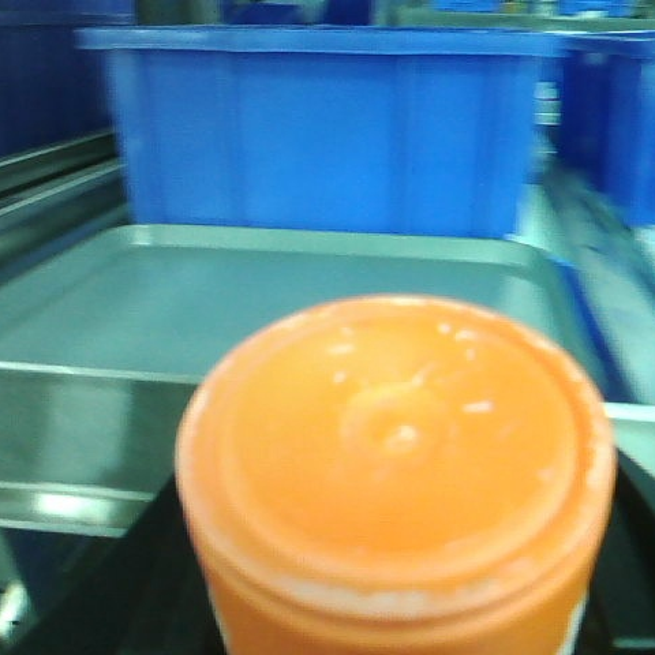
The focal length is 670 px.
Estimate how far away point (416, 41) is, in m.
0.458
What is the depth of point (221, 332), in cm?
40.3
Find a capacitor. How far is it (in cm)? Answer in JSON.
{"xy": [397, 449], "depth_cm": 7.7}
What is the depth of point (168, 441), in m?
0.292
